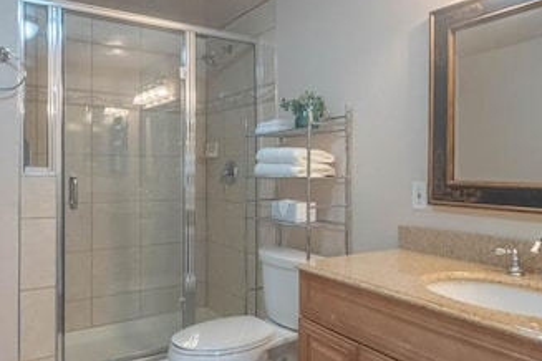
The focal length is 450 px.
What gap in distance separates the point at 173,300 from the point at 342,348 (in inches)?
65.3

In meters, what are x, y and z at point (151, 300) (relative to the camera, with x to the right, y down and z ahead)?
(-0.76, 0.78, 2.85)

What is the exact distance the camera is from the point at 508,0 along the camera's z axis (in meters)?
1.51

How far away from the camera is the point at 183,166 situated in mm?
2746

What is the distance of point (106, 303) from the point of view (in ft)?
9.00

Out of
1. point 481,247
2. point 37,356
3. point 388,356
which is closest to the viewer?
point 388,356

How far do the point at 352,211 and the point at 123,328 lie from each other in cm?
161

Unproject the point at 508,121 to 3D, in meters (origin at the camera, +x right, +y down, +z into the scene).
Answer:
(0.81, -0.19, 1.54)

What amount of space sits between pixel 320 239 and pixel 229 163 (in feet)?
2.96

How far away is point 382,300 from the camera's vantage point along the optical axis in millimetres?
1234

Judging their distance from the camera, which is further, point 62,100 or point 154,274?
point 154,274

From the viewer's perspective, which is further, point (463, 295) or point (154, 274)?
point (154, 274)

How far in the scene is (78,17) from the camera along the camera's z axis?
2385 mm

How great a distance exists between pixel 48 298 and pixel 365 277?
152 cm

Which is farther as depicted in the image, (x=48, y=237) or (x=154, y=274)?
(x=154, y=274)

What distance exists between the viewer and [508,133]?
153 centimetres

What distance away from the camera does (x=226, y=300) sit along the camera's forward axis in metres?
2.93

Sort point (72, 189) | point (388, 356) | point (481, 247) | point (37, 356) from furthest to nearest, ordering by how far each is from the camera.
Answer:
point (72, 189) → point (37, 356) → point (481, 247) → point (388, 356)

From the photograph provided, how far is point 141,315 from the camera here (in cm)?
281

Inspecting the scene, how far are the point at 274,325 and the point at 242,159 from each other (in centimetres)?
113

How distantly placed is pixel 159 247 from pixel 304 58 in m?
1.45

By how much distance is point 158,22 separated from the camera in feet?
8.46

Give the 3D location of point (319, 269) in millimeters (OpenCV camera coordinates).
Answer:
(161, 301, 1483)
